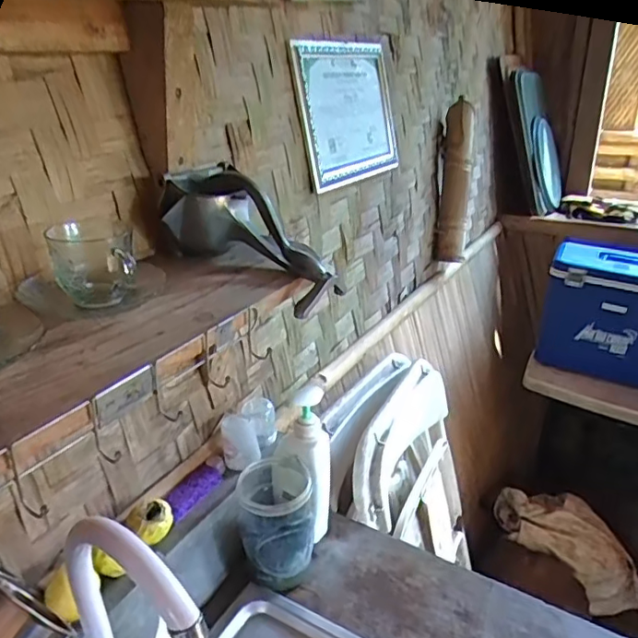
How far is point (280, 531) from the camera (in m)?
0.722
